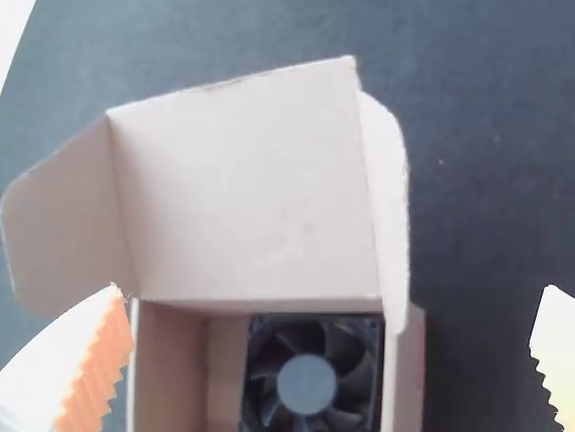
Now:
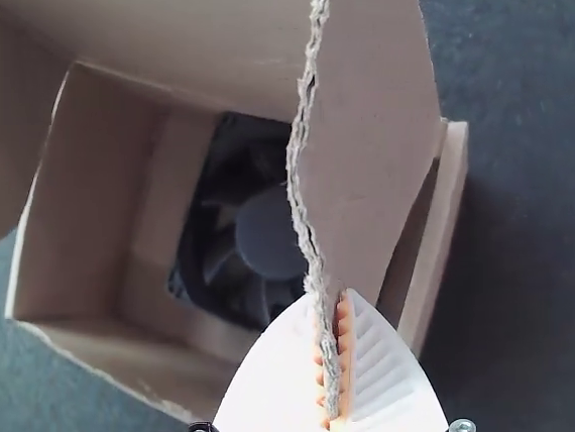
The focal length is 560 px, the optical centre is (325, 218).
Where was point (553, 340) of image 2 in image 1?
[512, 411]
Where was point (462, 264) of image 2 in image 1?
[436, 378]
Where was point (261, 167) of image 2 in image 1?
[286, 345]
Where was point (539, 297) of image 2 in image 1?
[495, 385]
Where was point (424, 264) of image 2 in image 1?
[390, 389]
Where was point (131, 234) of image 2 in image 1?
[204, 405]
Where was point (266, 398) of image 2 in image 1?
out of view
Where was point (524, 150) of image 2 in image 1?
[463, 289]
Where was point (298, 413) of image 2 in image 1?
out of view
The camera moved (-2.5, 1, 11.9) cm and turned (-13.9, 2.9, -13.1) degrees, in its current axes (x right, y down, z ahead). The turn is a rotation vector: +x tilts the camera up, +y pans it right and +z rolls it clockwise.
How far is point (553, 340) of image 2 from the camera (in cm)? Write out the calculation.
Same point in image 1: (512, 411)
Lens distortion: too large to triangulate
Depth ~ 23.8 cm
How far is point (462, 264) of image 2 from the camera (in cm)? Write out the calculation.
Same point in image 1: (436, 378)
Lens distortion: too large to triangulate
Depth ~ 25.5 cm
